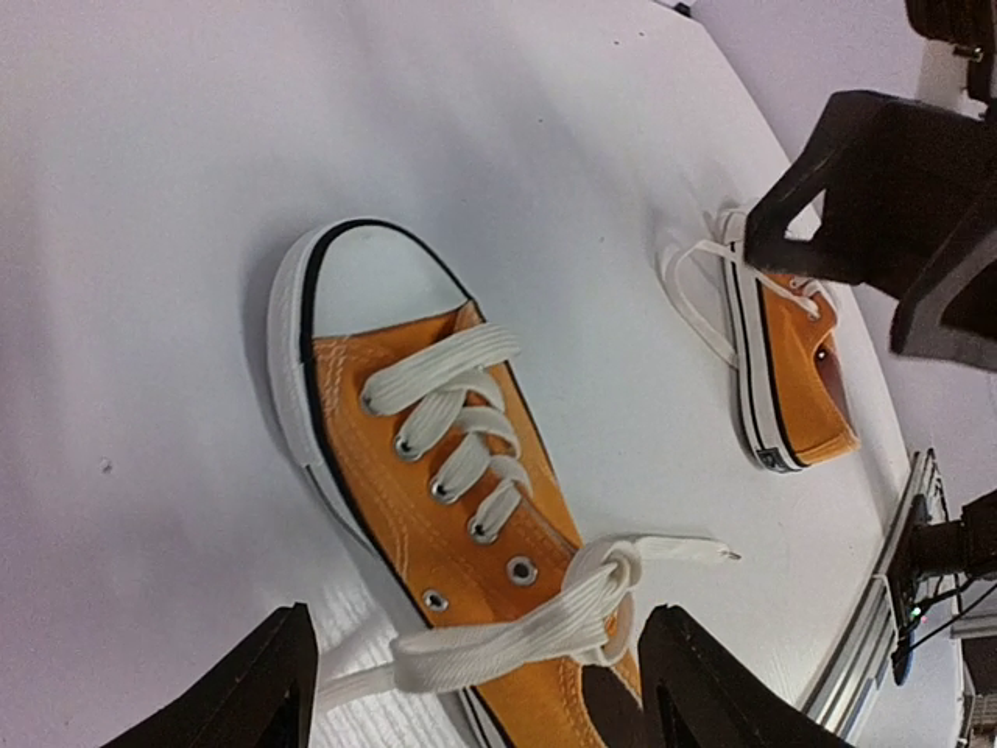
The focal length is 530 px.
Tell me how much farther the gripper must advance to line up with the shoe at x=784, y=315.

25.0 centimeters

Left or right: where is the shoe at x=784, y=315 relative to the jaws?

right

